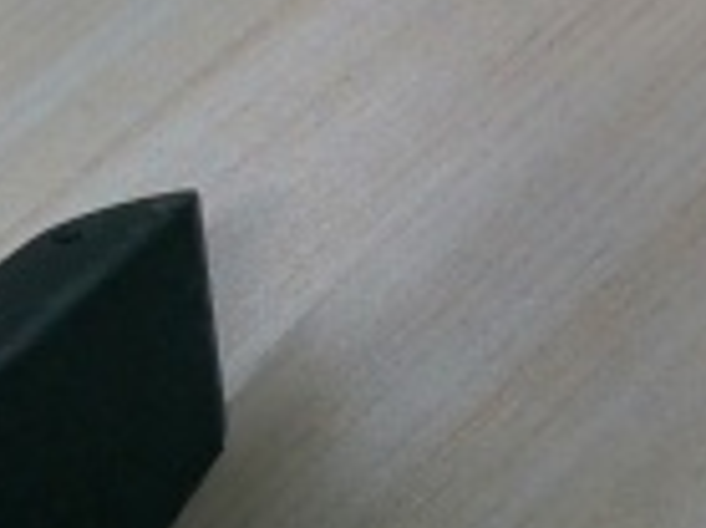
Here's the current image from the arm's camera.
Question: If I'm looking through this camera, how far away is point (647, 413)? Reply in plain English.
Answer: It's 9.8 cm away.

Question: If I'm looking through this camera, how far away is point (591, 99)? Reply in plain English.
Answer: It's 11.0 cm away.

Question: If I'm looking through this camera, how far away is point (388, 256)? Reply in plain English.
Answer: It's 10.9 cm away.

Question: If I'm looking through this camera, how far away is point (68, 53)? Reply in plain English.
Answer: It's 12.6 cm away.

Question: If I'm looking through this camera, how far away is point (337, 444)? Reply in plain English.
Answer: It's 10.4 cm away.

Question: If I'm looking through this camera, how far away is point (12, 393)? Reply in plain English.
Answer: It's 6.8 cm away.

